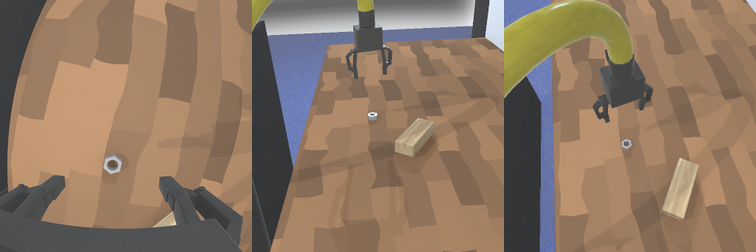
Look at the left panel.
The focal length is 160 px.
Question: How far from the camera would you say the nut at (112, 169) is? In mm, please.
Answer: 242 mm

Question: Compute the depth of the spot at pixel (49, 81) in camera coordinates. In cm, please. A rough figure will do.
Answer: 24 cm

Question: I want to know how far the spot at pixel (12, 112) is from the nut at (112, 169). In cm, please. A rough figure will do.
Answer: 21 cm

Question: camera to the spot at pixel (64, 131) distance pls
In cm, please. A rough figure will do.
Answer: 24 cm

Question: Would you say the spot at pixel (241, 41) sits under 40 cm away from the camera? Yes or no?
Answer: Yes

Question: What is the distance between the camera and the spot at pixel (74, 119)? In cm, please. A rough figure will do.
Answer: 24 cm

